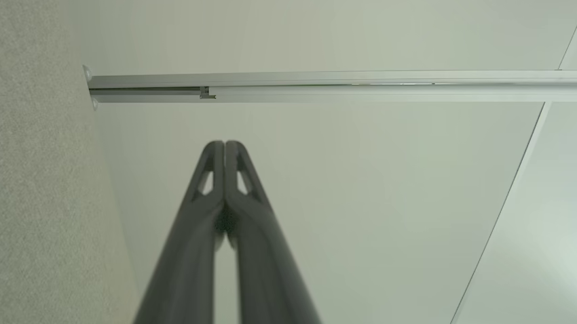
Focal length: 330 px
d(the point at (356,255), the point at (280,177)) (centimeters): 36.7
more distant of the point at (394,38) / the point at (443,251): point at (443,251)
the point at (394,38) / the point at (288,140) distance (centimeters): 31.7
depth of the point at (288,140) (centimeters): 80.7
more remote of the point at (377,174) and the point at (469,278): point at (469,278)
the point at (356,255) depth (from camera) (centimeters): 104.7
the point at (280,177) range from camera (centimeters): 86.2
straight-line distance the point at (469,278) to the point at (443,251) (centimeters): 15.9
